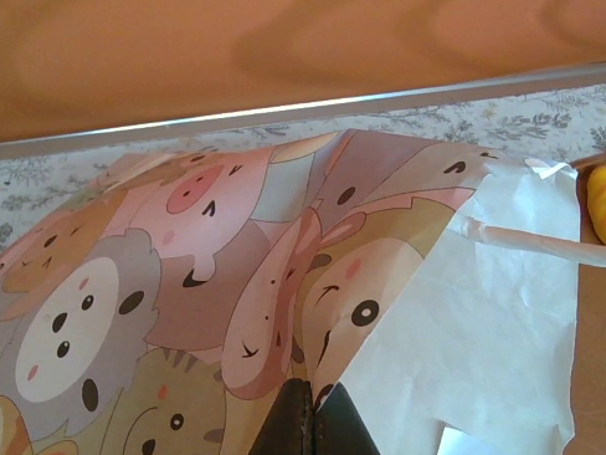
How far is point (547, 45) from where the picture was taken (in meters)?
0.555

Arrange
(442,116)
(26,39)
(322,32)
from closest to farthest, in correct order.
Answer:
(26,39), (322,32), (442,116)

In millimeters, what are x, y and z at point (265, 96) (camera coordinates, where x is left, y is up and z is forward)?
(40, 136, 508)

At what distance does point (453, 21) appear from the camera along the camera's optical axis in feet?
1.628

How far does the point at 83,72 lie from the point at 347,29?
248 millimetres

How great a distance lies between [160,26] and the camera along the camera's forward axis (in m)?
0.419

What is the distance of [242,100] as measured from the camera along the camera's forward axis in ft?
1.658

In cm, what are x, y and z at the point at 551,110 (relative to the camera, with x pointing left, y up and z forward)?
(-26.9, 12.7, 52.2)

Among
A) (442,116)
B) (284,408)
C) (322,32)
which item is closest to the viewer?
(284,408)

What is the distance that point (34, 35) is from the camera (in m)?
0.395

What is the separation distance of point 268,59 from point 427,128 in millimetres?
172

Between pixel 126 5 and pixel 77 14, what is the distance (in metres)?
0.039

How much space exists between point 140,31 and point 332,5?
17.2 centimetres

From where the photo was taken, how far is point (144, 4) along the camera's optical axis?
40.1 cm

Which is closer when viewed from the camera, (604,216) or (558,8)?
(604,216)

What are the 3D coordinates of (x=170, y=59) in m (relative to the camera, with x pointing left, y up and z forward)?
(0.122, 0.155, 0.446)

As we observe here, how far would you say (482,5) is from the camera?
490 millimetres

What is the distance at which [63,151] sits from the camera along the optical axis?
44.0 cm

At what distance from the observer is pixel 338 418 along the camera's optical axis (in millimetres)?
74

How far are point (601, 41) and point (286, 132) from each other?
40.5 cm

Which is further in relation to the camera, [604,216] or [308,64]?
[308,64]

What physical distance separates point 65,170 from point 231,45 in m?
0.188
